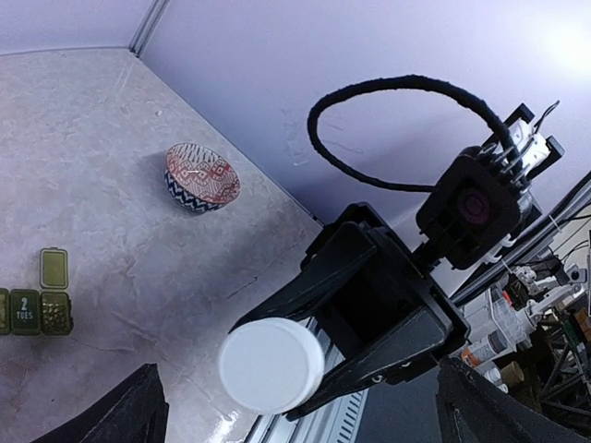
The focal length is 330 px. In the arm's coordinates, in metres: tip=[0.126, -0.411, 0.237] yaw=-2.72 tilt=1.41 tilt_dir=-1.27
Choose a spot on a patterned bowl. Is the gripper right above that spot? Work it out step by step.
Patterned bowl: at (202, 177)
Where the gripper would land: (300, 383)
Offset right in the picture ≈ -0.029 m
Offset up in the picture ≈ 0.387 m
Picture right, in the arm's axes = (cos(yaw), sin(yaw)) = (cos(-2.72), sin(-2.72)) = (-0.912, -0.409)
Picture up, in the arm's axes = (-sin(yaw), cos(yaw)) = (0.409, -0.912)
Move = offset right × picture right + offset up × picture up = -0.029 × (-0.912, -0.409) + 0.387 × (0.409, -0.912) = (0.185, -0.341) m
Target = tip + move = (0.126, -0.411) + (0.185, -0.341) = (0.311, -0.752) m
Length of the move = √(0.185² + (-0.341)²) = 0.388 m
Lined up (within 0.02 m)? 0.388 ≥ 0.02, so no
